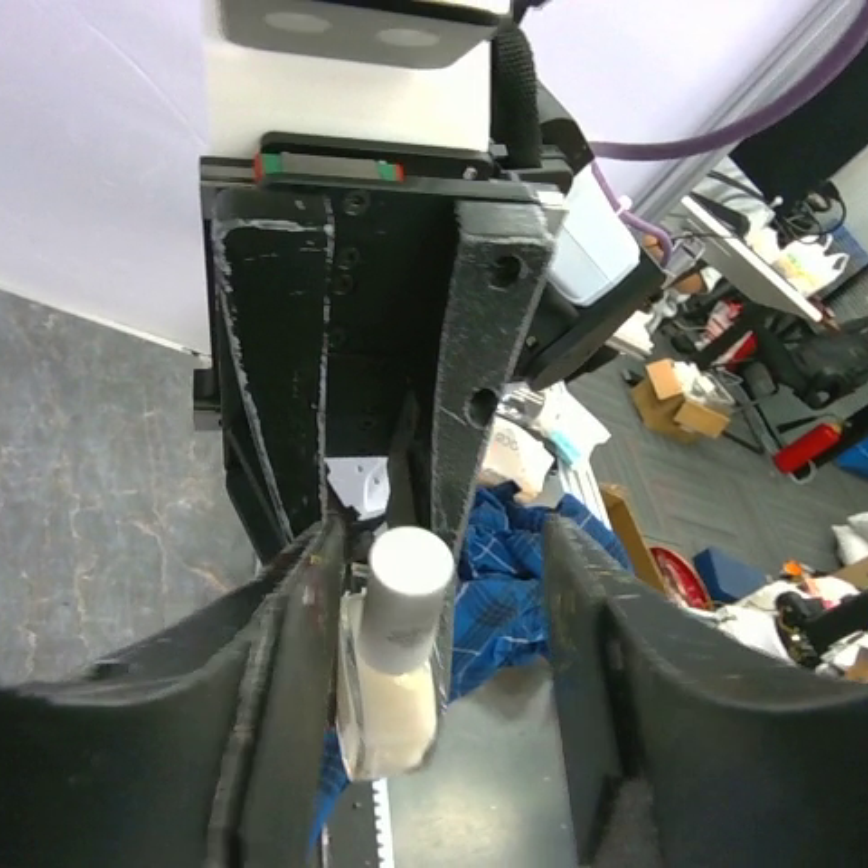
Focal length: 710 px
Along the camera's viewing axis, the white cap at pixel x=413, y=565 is 0.132 m out.
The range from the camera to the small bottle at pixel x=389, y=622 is 0.134 m.
